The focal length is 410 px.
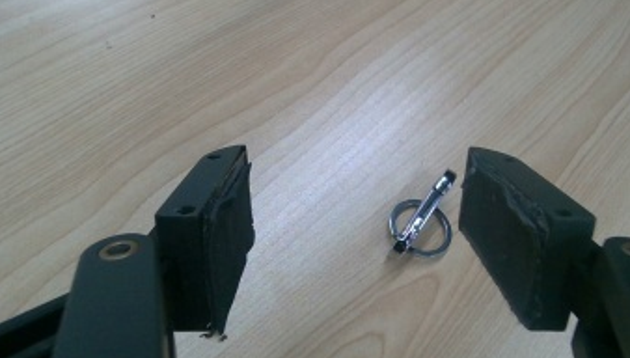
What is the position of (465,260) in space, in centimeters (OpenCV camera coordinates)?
(7.1, 3.8, 18.8)

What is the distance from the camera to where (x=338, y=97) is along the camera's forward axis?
227 millimetres

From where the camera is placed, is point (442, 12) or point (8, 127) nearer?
point (8, 127)

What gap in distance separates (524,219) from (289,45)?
19.2 centimetres

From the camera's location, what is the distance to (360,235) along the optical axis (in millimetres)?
191

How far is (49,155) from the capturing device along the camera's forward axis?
0.202 metres

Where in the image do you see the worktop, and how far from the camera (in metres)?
(328, 81), 0.232 metres

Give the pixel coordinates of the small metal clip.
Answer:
(422, 226)

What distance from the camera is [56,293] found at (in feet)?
0.569

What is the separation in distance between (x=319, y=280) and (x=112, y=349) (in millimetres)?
132

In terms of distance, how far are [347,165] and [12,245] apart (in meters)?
0.156

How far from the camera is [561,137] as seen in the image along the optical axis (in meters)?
0.223

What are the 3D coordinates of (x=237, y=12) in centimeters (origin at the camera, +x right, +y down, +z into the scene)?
(-4.7, -10.3, 25.2)

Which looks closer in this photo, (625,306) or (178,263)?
(625,306)

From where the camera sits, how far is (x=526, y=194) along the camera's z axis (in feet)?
0.272

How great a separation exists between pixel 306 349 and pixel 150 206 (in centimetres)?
9.7

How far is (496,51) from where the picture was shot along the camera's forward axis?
9.83 inches

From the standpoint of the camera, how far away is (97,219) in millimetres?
189
